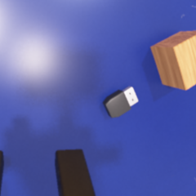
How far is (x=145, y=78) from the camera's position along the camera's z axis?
0.843 ft

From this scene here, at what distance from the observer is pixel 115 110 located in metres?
0.240

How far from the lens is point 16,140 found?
22.7 cm

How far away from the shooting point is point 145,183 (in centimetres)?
28.5

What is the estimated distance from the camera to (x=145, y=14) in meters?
0.245

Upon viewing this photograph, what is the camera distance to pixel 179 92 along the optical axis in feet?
0.902

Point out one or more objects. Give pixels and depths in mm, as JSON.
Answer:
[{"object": "plug", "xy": [120, 102], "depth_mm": 240}, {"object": "cube", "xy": [184, 59], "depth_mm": 221}]
